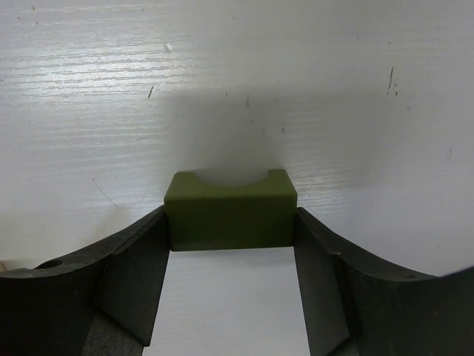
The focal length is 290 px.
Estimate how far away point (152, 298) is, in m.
0.116
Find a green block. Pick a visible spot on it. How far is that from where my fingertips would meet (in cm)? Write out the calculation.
Where the fingertips would meet: pixel (232, 213), depth ≈ 14.9 cm
Green block: pixel (209, 216), depth ≈ 13.1 cm
Forward = object depth - fingertip depth = 13.1 - 14.9 = -1.8 cm
Right of the fingertips ≈ -0.9 cm
Down from the fingertips ≈ -0.1 cm
Total distance = √(forward² + right² + down²) = √((-1.8)² + (-0.9)² + (-0.1)²) = 2.0 cm
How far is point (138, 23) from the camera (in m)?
0.126
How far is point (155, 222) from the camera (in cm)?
11.8
